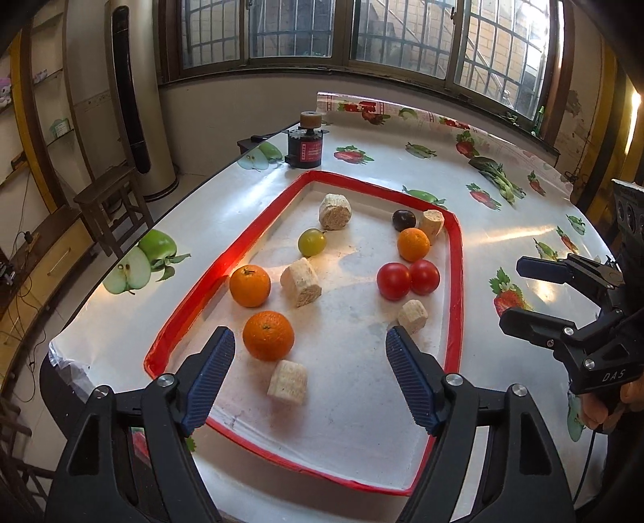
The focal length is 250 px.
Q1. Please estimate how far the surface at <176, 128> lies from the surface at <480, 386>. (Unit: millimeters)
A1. 2204mm.

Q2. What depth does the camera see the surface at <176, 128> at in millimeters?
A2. 1563mm.

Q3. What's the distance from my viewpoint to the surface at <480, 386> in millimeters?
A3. 156mm.

